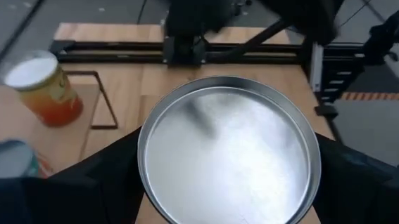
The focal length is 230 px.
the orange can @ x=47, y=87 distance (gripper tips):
11 inches
